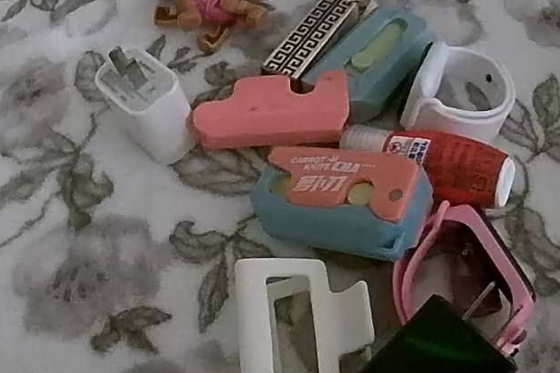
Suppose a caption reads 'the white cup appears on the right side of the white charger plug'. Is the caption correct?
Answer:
yes
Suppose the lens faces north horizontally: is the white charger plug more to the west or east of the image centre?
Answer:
west
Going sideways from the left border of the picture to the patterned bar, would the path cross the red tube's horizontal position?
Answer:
no
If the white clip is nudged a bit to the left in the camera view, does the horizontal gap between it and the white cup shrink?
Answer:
no
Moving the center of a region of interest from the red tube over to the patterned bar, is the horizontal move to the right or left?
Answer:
left
